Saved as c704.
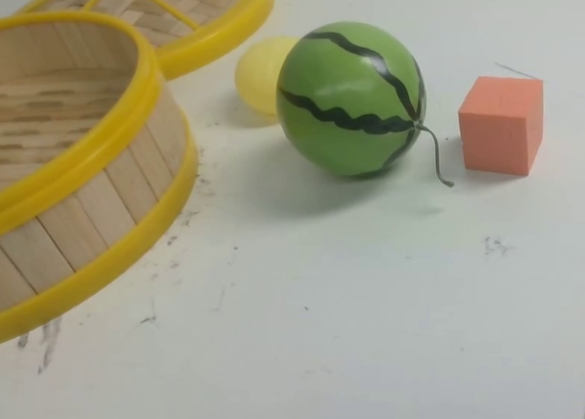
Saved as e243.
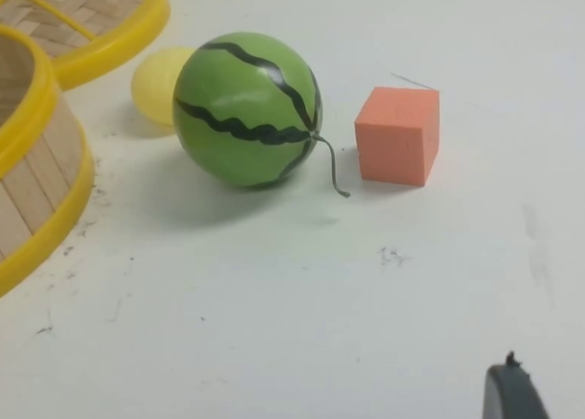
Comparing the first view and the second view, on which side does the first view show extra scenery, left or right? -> left
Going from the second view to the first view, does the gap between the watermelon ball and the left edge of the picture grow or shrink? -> grow
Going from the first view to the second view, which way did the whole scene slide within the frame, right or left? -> left
